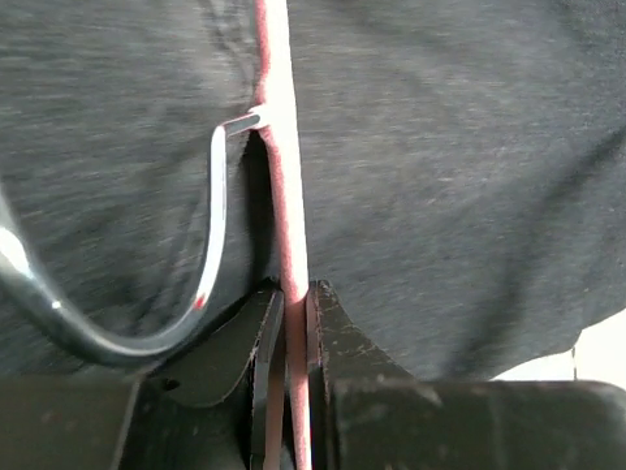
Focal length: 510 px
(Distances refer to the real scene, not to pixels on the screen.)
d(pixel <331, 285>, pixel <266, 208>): 31 mm
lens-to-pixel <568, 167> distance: 208 mm
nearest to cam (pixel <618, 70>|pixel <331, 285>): Pixel <331, 285>
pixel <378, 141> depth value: 152 mm
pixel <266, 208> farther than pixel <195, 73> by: 21 mm
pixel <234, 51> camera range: 118 mm
